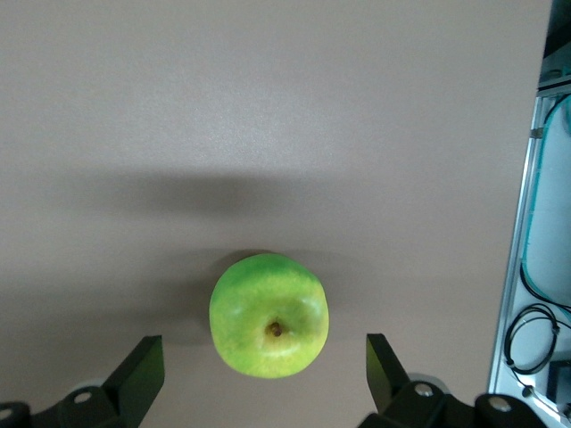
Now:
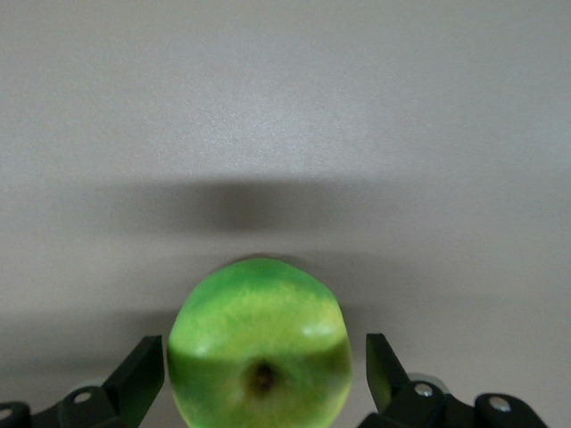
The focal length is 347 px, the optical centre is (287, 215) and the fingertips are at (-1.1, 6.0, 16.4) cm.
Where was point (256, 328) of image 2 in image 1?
[275, 297]
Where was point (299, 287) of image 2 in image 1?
[300, 273]
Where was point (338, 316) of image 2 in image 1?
[323, 293]
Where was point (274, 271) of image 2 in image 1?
[283, 262]
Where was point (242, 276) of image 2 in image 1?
[264, 265]
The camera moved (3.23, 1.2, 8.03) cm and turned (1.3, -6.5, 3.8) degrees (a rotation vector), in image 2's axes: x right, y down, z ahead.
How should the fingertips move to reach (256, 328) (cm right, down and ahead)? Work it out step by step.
In image 1: (275, 297)
Lens distortion: small
Corrected for the turn = (275, 297) rotated by (-1.3, 6.5, -3.8) degrees = (320, 305)
Shift in x = 320 − 256 = 64 px
Pixels from centre = 320 − 287 = 33 px
Depth = (focal length × move right − pixels from centre × move ahead) / shift = (347 × 3.23 − 33 × 8.03) / 64 = (1120.81 − 264.99) / 64 = 855.82 / 64 = 13.4 cm
Right of the camera = (x − centre x) × depth / focal length = (256 − 287) × 13.4 / 347 = -1.2 cm
Down from the camera = (y − centre y) × depth / focal length = (328 − 215) × 13.4 / 347 = 4.4 cm
From the fingertips = (right, down, depth) − fingertips = (-1.2, 4.4, 13.4) − (-1.1, 6.0, 16.4) = (-0.1, -1.6, -3.0) cm
Would the fingertips close on that exact spot? no
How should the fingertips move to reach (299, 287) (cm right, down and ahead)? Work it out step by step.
In image 1: (300, 273)
Lens distortion: small
Corrected for the turn = (300, 273) rotated by (-1.3, 6.5, -3.8) degrees = (344, 280)
Shift in x = 344 − 299 = 45 px
Pixels from centre = 344 − 287 = 57 px
Depth = (focal length × move right − pixels from centre × move ahead) / shift = (347 × 3.23 − 57 × 8.03) / 45 = (1120.81 − 457.71) / 45 = 663.1 / 45 = 14.7 cm
Right of the camera = (x − centre x) × depth / focal length = (299 − 287) × 14.7 / 347 = 0.5 cm
Down from the camera = (y − centre y) × depth / focal length = (287 − 215) × 14.7 / 347 = 3.1 cm
From the fingertips = (right, down, depth) − fingertips = (0.5, 3.1, 14.7) − (-1.1, 6.0, 16.4) = (1.6, -2.9, -1.7) cm
Would the fingertips close on that exact spot? no
